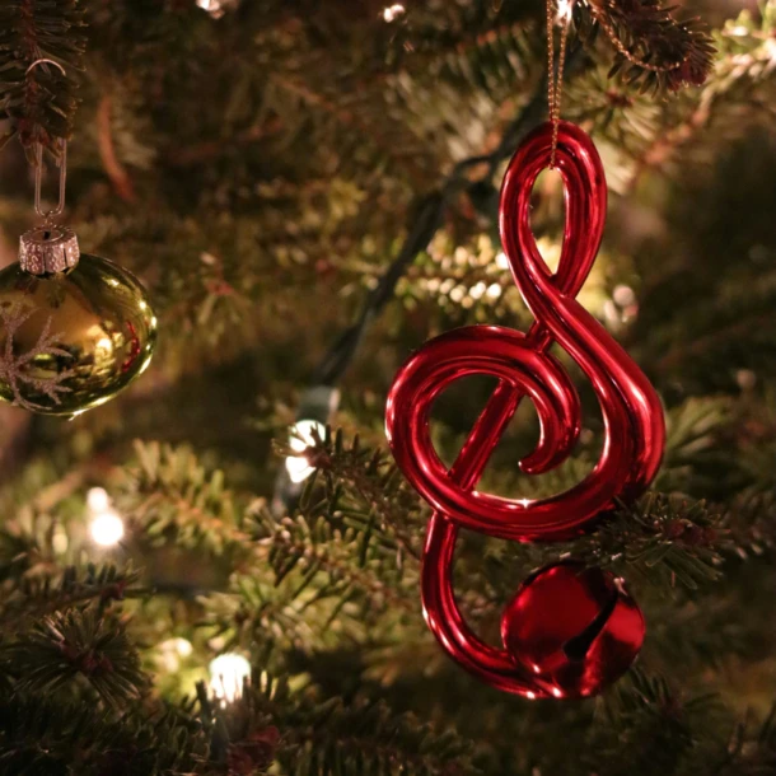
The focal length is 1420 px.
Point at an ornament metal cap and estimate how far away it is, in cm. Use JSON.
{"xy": [48, 249], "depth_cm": 31.7}
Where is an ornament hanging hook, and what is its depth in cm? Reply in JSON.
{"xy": [60, 162], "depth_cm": 32.1}
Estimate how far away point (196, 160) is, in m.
0.47
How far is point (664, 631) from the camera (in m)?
0.41
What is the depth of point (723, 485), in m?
0.44
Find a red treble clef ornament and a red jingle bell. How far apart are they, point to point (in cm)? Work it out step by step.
Red treble clef ornament: pixel (554, 601), depth ~ 32.1 cm
Red jingle bell: pixel (573, 629), depth ~ 31.9 cm
Offset across the image ~ 0.7 cm
Depth offset = 32.1 - 31.9 = 0.2 cm
Distance = sqrt(offset across the image**2 + depth offset**2) = sqrt(0.7**2 + 0.2**2) = 0.7 cm
